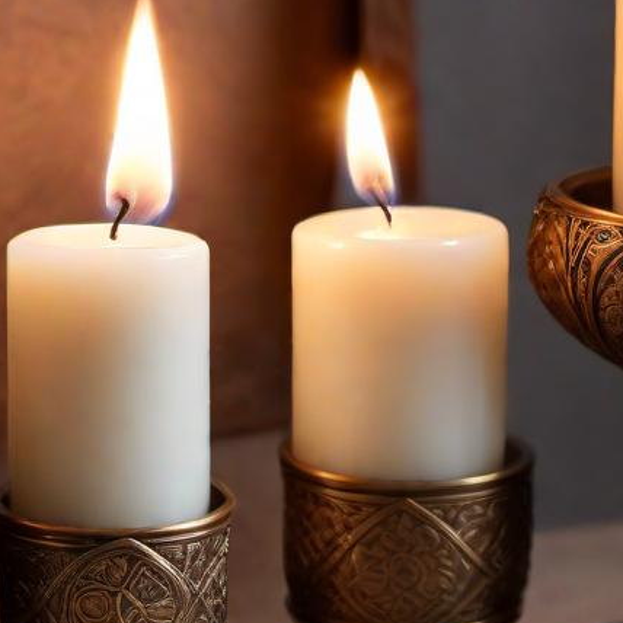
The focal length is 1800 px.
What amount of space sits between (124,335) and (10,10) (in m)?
0.28

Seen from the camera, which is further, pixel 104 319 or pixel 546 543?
pixel 546 543

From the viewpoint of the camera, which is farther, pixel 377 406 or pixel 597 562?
pixel 597 562

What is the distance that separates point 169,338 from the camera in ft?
2.51

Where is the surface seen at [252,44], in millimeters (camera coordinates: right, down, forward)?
(-34, -150, 1026)

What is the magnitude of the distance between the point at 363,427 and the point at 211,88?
0.91 feet

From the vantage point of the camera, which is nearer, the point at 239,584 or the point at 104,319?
the point at 104,319

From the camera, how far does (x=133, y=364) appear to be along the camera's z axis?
76 cm

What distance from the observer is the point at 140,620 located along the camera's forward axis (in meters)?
0.75

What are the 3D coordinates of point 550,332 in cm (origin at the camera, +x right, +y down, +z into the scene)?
(15, 1, 112)

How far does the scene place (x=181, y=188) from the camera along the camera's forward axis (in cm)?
102

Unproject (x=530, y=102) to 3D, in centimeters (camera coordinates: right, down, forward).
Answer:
(13, -12, 109)

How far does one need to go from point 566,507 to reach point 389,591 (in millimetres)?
361

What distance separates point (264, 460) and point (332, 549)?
0.24 meters

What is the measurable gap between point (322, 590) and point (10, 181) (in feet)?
0.98

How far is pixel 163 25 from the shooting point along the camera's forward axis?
1000mm

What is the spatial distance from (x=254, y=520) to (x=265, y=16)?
0.29 meters

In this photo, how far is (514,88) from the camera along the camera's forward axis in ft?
3.56

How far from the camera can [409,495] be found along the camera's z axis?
0.81 m

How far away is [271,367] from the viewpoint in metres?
1.06

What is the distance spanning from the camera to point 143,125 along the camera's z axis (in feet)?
2.58
